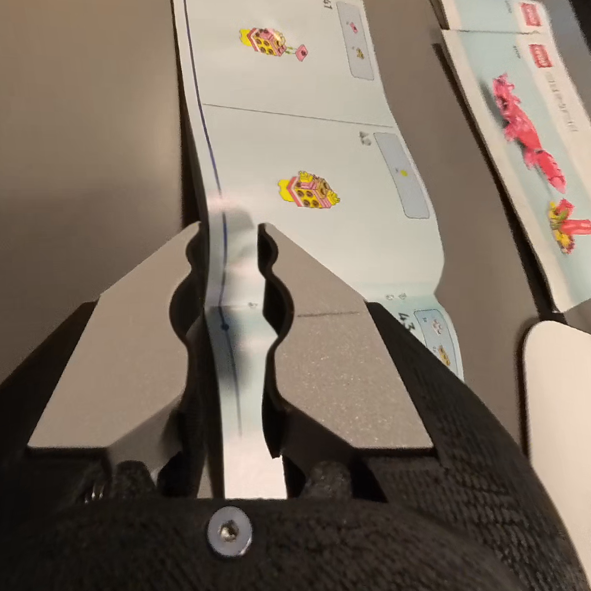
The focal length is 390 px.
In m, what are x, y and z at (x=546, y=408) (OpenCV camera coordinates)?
(0.130, 0.057, 0.238)

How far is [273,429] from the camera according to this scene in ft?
0.26

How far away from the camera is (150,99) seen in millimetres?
161

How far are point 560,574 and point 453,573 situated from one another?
16 mm

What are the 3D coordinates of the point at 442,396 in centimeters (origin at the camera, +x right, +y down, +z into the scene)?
(2.6, 1.8, 7.9)

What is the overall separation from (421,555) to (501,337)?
0.682ft

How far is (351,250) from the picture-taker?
0.628 feet

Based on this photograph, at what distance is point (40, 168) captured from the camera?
0.440ft

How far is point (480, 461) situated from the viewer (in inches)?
2.76

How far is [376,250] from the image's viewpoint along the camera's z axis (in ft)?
0.65

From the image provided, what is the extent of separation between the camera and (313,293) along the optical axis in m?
0.10

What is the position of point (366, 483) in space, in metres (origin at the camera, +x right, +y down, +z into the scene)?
(0.010, 0.029, 0.068)

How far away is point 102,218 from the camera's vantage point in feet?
0.47

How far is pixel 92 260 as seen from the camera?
5.45 inches

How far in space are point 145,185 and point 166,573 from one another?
0.14 meters
